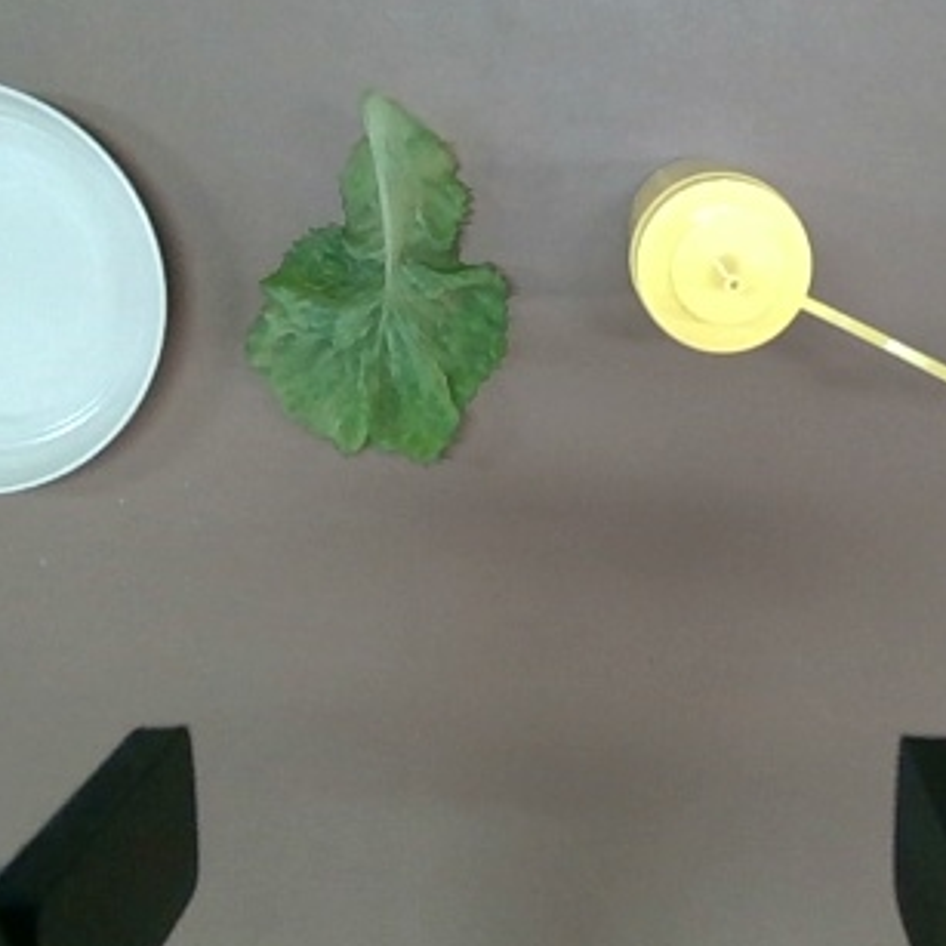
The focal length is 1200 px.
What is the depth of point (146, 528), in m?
0.598
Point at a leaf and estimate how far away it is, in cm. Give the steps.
Pixel: (377, 334)
Edges: (318, 433), (461, 181)
Span in pixels = sqrt((461 - 318)^2 + (433 - 181)^2) = 290 px
True span ≈ 14.1 cm
Depth = focal length * true span / span in pixels = 1200 * 14.1 / 290 = 58.3 cm
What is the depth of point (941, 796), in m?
0.131
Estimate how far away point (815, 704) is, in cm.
61.6
